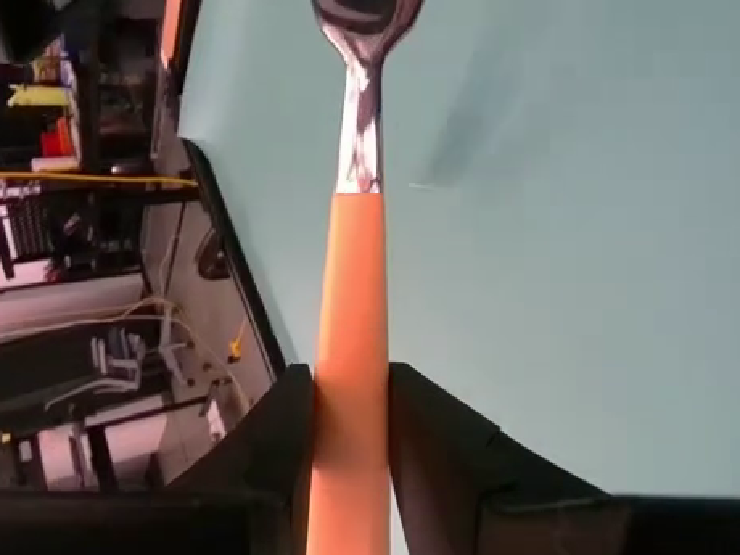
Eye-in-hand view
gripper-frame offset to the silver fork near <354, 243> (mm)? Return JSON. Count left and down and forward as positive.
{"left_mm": -1, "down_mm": -30, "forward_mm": 1}
